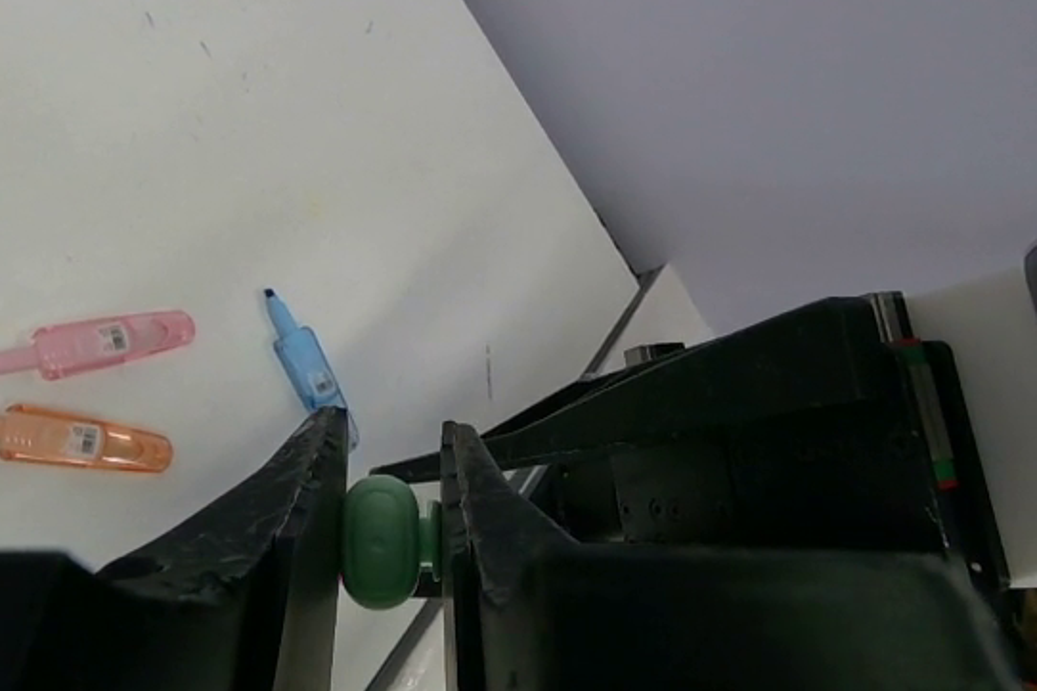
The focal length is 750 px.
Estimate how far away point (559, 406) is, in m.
0.203
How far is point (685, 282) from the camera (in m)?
0.758
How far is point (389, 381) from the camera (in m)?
0.519
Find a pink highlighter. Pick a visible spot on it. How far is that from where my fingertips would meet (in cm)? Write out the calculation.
Where the fingertips would meet: pixel (394, 433), depth: about 14.9 cm
Pink highlighter: pixel (77, 347), depth: about 38.2 cm
Ahead = object depth - fingertip depth = 38.2 - 14.9 = 23.3 cm
Right of the fingertips: about -17.1 cm
Down from the fingertips: about -1.8 cm
Straight-line distance = sqrt(ahead^2 + right^2 + down^2) = sqrt(23.3^2 + (-17.1)^2 + (-1.8)^2) = 29.0 cm
